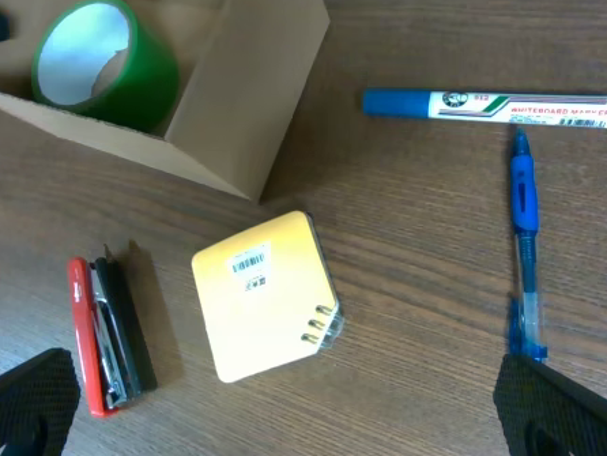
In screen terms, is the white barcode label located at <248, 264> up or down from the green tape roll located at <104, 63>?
Down.
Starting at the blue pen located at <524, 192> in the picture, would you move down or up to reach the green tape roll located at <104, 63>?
Up.
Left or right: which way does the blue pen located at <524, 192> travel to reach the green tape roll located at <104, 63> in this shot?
Left.
